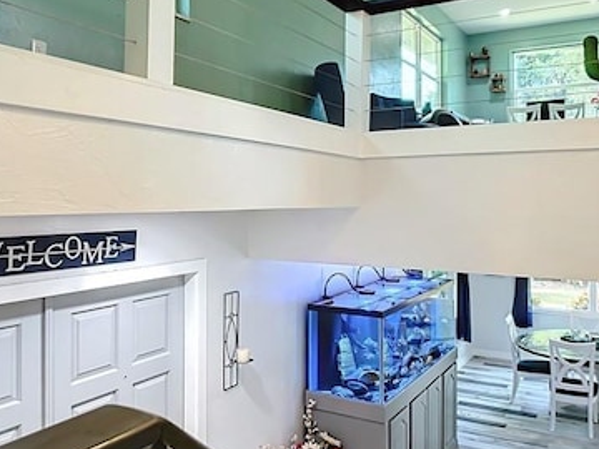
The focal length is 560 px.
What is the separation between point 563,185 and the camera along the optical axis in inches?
102

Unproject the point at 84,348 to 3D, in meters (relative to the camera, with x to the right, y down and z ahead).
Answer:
(-1.15, 0.65, 3.06)

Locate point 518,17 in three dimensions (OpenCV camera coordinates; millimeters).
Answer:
(3291, -3117, 8122)

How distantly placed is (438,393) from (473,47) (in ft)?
19.2

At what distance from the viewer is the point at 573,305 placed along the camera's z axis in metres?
8.26

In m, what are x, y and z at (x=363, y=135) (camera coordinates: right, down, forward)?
(0.35, -0.49, 3.05)

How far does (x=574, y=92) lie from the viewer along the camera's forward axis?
318 inches

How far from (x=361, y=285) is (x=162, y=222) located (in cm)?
262

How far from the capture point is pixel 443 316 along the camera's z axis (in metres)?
6.15

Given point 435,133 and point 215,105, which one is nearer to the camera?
point 215,105

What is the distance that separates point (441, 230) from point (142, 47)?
5.77 feet

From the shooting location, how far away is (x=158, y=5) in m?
1.81

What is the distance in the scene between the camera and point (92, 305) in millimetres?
3084

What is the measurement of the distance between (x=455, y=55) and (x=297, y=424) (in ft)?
20.7

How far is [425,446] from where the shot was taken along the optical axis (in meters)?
5.21

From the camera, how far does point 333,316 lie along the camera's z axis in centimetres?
466

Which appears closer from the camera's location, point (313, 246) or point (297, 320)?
point (313, 246)

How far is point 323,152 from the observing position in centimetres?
274

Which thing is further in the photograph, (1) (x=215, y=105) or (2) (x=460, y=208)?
(2) (x=460, y=208)

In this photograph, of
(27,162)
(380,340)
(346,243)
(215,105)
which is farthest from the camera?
(380,340)

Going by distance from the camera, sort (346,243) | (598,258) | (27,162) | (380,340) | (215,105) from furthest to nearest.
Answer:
(380,340), (346,243), (598,258), (215,105), (27,162)

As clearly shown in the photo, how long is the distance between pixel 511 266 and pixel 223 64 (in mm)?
2266

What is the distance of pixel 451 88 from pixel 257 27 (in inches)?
210
